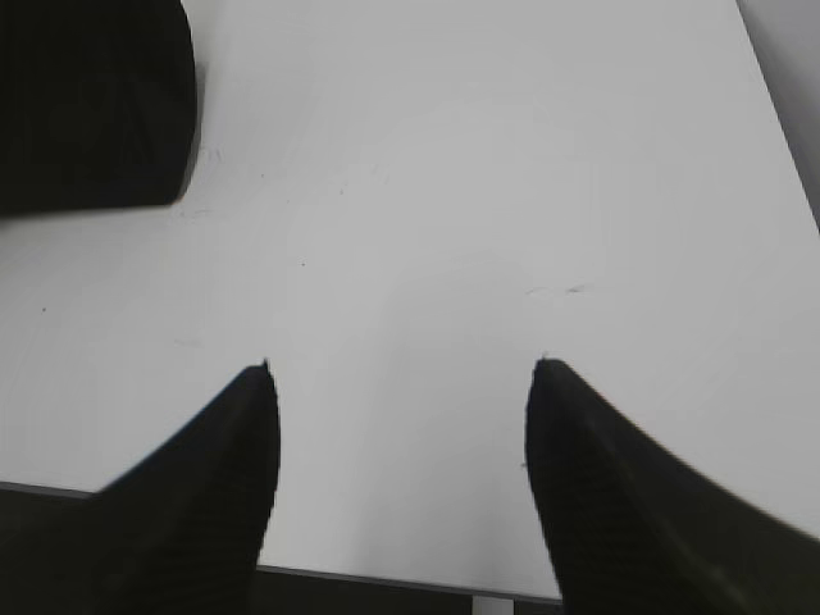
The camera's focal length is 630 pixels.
the black bag at (98, 101) vertical alignment error from the gripper axis, hand camera: up: 0.7 in
forward gripper travel left to the black bag at (98, 101): 10.9 in
the black bag at (98, 101) left-right relation to gripper: left
